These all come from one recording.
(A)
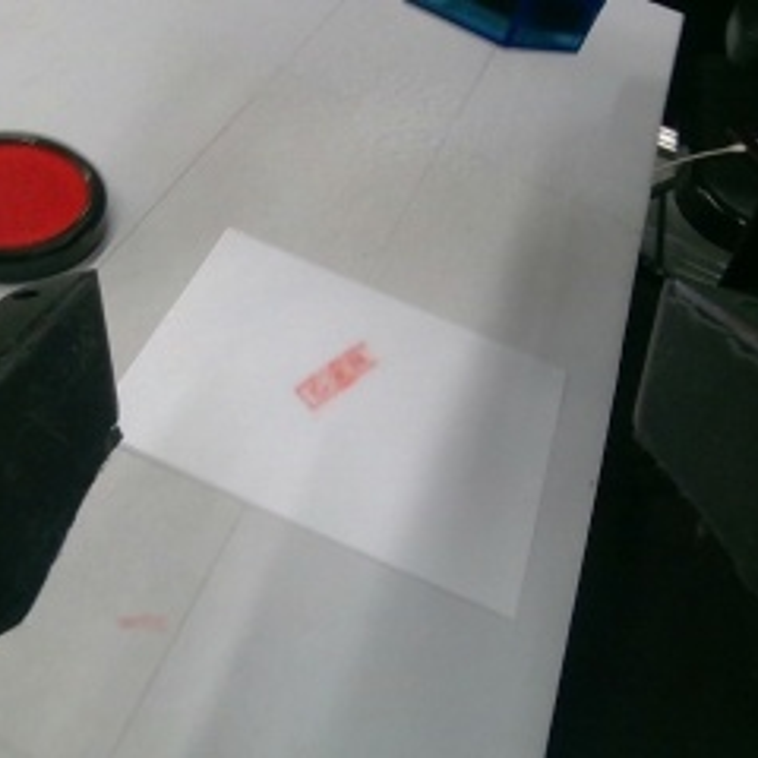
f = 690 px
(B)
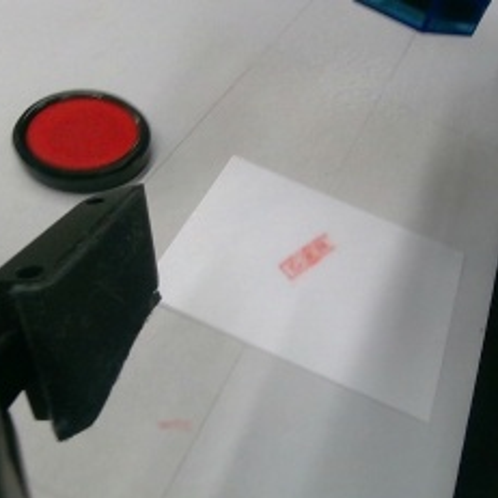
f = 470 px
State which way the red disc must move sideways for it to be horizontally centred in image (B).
Right.

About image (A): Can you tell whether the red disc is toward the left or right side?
Left.

